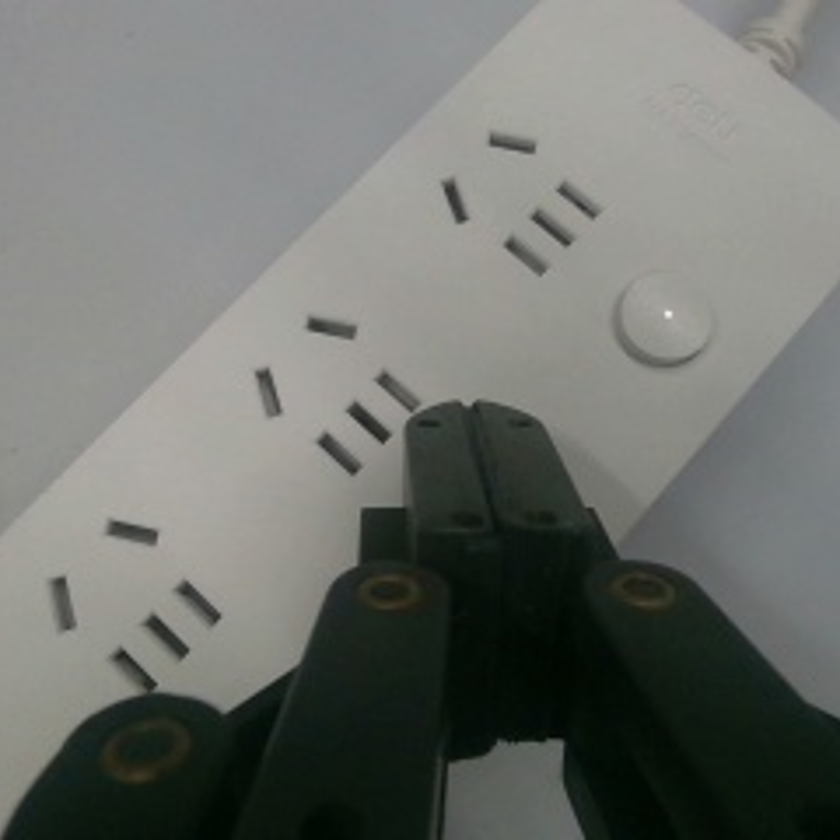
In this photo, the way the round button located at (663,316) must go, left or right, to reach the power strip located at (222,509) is left.
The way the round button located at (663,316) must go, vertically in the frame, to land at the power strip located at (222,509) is down.
